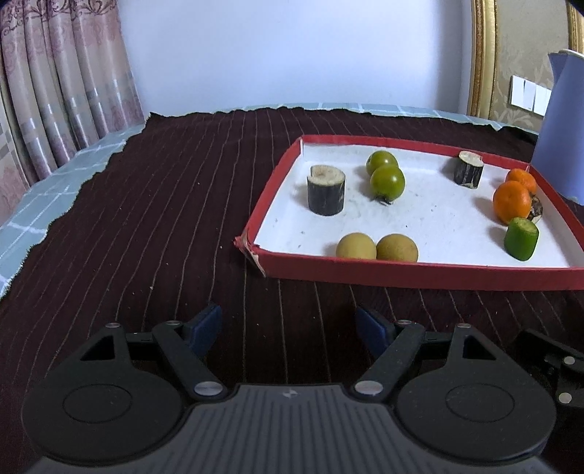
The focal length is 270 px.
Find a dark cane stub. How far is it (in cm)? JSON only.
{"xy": [326, 189], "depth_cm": 22.1}
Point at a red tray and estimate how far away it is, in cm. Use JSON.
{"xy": [419, 271], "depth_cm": 15.4}
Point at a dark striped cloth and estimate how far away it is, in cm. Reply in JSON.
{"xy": [164, 203], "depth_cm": 28.6}
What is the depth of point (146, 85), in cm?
86.3
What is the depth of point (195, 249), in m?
0.223
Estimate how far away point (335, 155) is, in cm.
30.5
